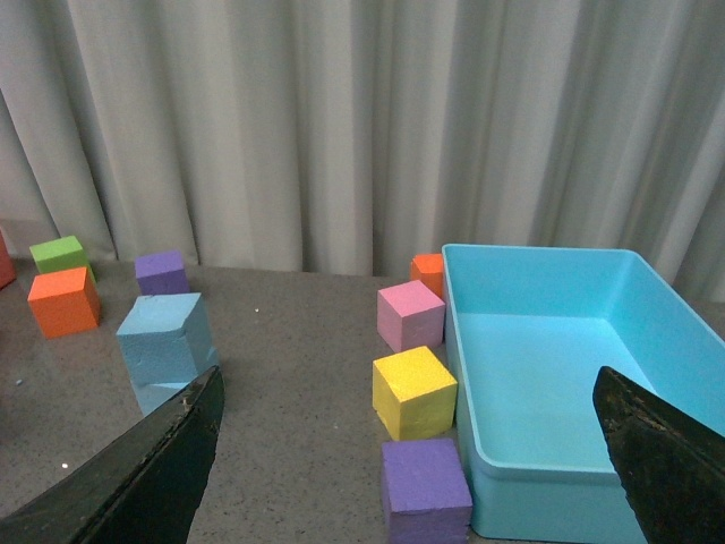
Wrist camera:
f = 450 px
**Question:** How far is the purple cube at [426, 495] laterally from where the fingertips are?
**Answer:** About 36 millimetres right, I think.

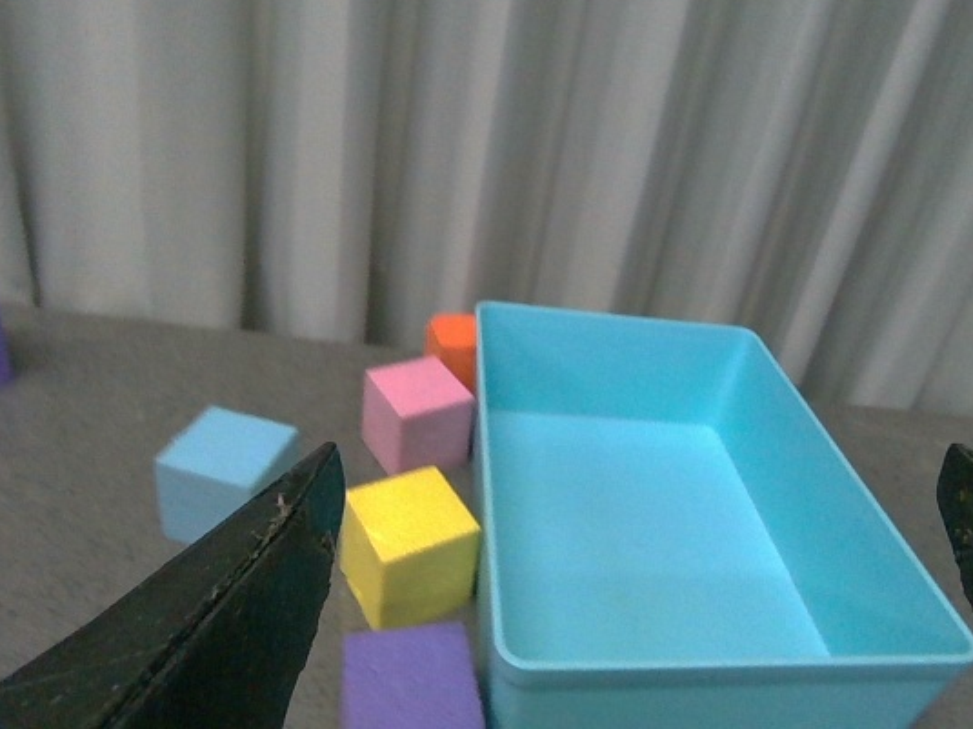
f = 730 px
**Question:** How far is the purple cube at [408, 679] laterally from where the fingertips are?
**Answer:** About 79 millimetres left, I think.

